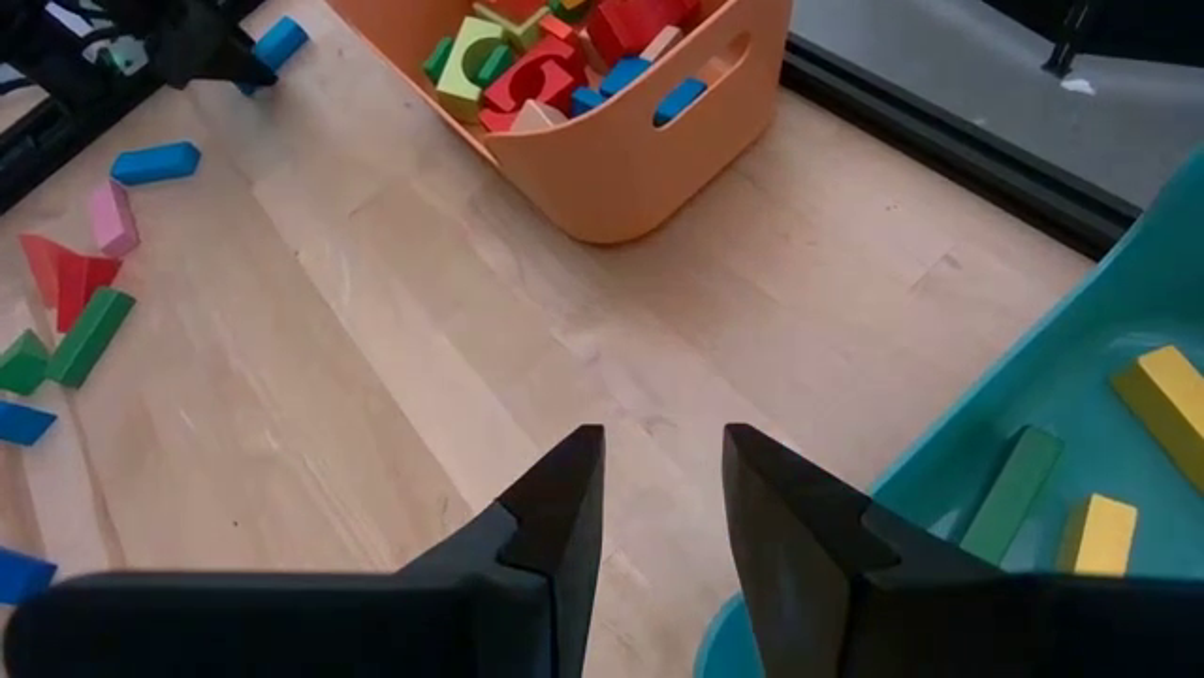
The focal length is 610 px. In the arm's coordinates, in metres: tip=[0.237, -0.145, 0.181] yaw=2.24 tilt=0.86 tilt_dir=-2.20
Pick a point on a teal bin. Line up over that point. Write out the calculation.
Teal bin: pixel (1131, 311)
Spot straight below the gripper: (759, 562)
Gap right in the image ≈ 0.162 m
Gap up in the image ≈ 0.090 m
Image right, in the arm's axes = (cos(yaw), sin(yaw)) = (cos(2.24), sin(2.24)) = (-0.620, 0.784)
Image up, in the arm's axes = (-sin(yaw), cos(yaw)) = (-0.784, -0.620)
Move = gap right × image right + gap up × image up = 0.162 × (-0.620, 0.784) + 0.090 × (-0.784, -0.620) = (-0.171, 0.071) m
New position = tip + move = (0.237, -0.145) + (-0.171, 0.071) = (0.066, -0.074) m
Distance to move = √((-0.171)² + 0.071²) = 0.185 m
Lined up to begin with (within 0.02 m)? 0.185 ≥ 0.02, so no
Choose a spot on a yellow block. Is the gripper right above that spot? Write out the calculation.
Yellow block: pixel (1159, 385)
Spot straight below the gripper: (759, 562)
Gap right in the image ≈ 0.159 m
Gap up in the image ≈ 0.057 m
Image right, in the arm's axes = (cos(yaw), sin(yaw)) = (cos(2.24), sin(2.24)) = (-0.620, 0.784)
Image up, in the arm's axes = (-sin(yaw), cos(yaw)) = (-0.784, -0.620)
Move = gap right × image right + gap up × image up = 0.159 × (-0.620, 0.784) + 0.057 × (-0.784, -0.620) = (-0.143, 0.089) m
New position = tip + move = (0.237, -0.145) + (-0.143, 0.089) = (0.094, -0.056) m
Distance to move = √((-0.143)² + 0.089²) = 0.168 m
Lined up (within 0.02 m)? 0.168 ≥ 0.02, so no
